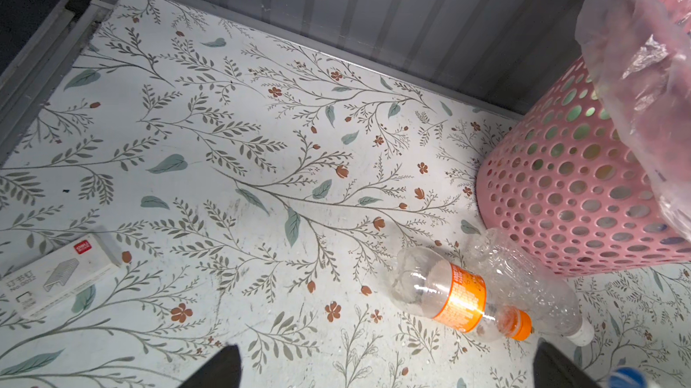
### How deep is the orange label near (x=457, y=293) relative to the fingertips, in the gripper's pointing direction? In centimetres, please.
15 centimetres

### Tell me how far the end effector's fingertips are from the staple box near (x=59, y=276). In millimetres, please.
267 millimetres

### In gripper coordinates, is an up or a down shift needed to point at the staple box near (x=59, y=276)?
down

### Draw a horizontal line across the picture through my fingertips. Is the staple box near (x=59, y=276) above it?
yes

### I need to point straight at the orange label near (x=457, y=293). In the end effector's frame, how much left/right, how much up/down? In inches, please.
right: 3 inches / down: 5 inches

